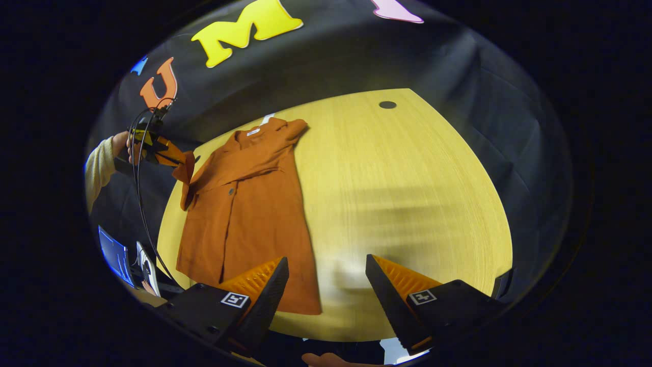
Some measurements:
1. What is the distance between the camera and the spot at column 388, row 136?
About 13.5 inches.
2. Which lies at a shorter distance from the camera: the spot at column 348, row 103 or the spot at column 454, row 139?
The spot at column 454, row 139.
3. Depth check: which is nearer the camera, the spot at column 296, row 121 or the spot at column 307, row 237?
The spot at column 307, row 237.
4. Who's farther from the camera here, the spot at column 292, row 233 or the spot at column 341, row 70?
The spot at column 341, row 70.
5. How much is the distance from the spot at column 348, row 103 to the spot at column 292, row 233?
About 18.9 inches.
